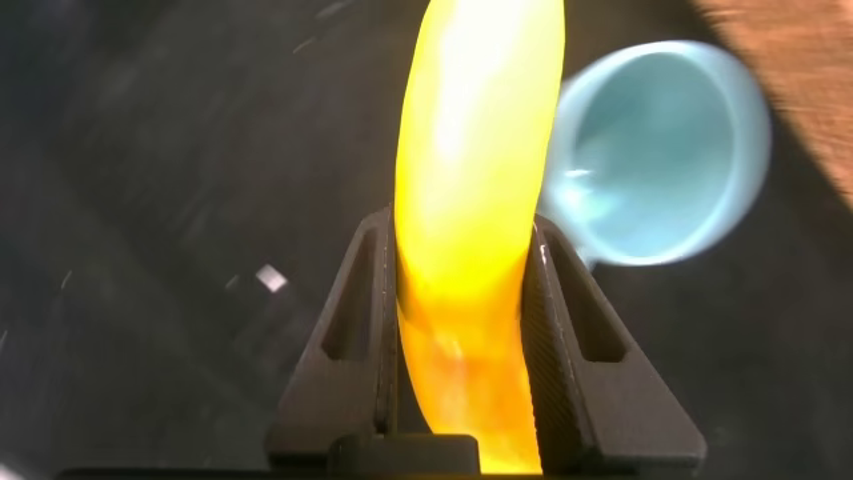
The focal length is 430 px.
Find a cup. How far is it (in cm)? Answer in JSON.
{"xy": [659, 148], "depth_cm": 17.3}
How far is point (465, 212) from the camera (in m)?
0.091
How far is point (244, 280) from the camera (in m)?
0.241
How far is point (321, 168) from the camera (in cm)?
23.2
